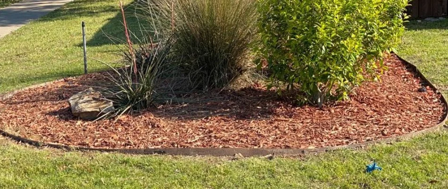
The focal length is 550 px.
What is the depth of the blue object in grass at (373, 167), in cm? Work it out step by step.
Edge pixels: (365, 171), (381, 168)
Real size ≈ 13.9 cm
Size in the image = √((381 − 365)² + (171 − 168)²) = 16 px
Distance = focal length × real size / size in the image = 550 × 13.9 / 16 = 477.8 cm
